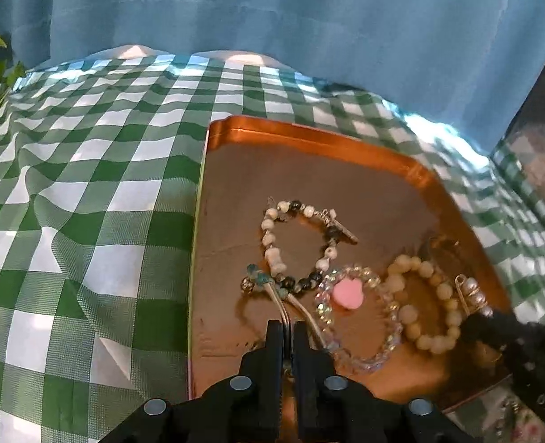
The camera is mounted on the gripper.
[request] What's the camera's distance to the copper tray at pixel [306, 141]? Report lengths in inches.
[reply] 10.3 in
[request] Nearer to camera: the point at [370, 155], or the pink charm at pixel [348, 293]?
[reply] the pink charm at pixel [348, 293]
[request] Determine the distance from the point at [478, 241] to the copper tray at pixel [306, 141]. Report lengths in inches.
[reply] 7.7 in
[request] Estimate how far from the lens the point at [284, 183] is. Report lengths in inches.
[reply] 8.5 in
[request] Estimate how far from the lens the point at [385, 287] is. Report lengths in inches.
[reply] 6.3 in
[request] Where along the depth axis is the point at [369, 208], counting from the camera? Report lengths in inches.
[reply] 8.8 in
